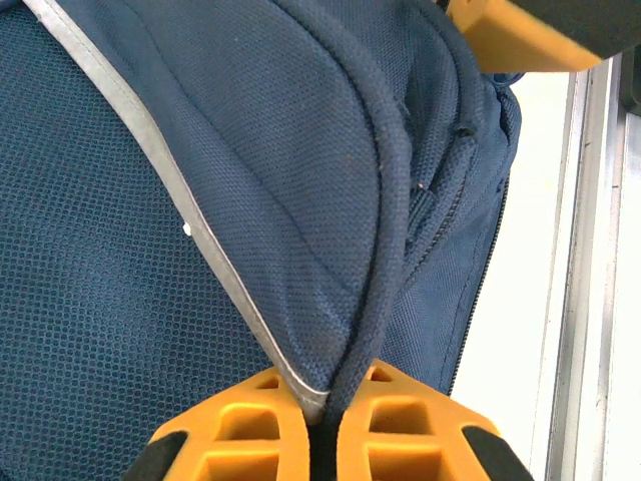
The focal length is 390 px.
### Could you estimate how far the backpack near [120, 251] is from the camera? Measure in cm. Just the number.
12.8

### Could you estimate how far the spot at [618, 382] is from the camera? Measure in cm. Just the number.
23.8

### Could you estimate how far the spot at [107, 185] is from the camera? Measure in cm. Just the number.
13.4

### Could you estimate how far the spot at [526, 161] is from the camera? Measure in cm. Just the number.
27.1

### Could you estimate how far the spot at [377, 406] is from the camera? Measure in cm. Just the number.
7.1

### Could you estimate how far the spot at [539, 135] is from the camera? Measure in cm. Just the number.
28.0

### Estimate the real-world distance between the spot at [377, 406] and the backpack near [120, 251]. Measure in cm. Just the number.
9.8

